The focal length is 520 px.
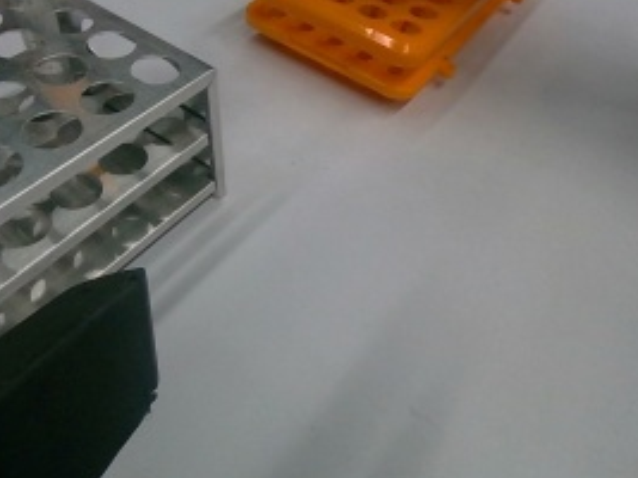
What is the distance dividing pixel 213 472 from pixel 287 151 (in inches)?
6.69

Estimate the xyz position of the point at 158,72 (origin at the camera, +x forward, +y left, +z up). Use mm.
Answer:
(213, 63, 66)

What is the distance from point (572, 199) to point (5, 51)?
285mm

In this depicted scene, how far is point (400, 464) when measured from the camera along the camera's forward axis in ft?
0.641

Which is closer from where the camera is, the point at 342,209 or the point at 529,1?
the point at 342,209

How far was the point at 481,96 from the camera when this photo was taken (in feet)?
1.121

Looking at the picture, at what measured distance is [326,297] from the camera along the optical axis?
23.8cm

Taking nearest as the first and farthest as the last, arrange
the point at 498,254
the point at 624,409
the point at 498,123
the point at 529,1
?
the point at 624,409 < the point at 498,254 < the point at 498,123 < the point at 529,1

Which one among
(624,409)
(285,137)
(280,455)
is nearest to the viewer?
(280,455)

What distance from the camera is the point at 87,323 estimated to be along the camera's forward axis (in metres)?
0.070

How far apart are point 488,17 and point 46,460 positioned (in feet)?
1.282

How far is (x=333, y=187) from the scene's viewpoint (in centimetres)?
27.9

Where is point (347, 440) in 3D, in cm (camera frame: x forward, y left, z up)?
(19.9, -1.1, -7.9)

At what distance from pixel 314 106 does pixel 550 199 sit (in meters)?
0.150

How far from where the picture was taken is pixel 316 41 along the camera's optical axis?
1.059 ft

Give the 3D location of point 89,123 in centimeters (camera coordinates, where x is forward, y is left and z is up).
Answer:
(18.6, 7.9, 4.0)

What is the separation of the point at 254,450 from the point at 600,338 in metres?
0.168

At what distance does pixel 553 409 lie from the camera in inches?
8.41

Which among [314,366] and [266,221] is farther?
[266,221]

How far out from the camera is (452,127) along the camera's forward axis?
1.048 ft

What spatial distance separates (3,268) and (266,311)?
9.9 cm

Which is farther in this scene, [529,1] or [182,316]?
[529,1]

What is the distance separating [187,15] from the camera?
0.363 m
